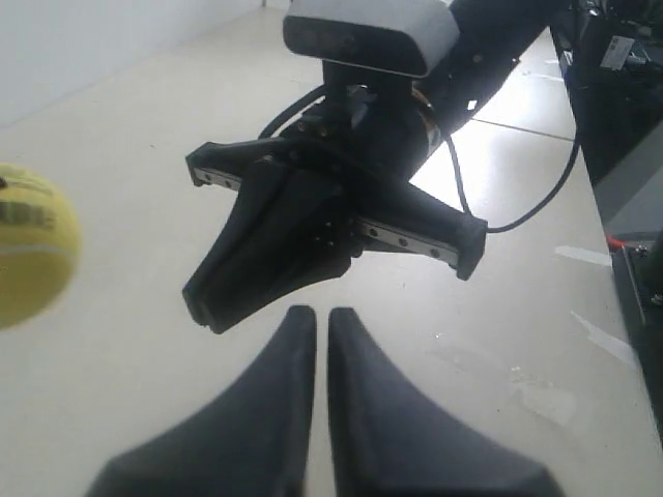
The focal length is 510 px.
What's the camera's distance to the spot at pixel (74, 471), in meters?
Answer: About 0.320 meters.
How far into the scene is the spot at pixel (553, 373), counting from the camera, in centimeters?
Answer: That's 39.6 centimeters.
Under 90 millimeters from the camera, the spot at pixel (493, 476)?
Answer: Yes.
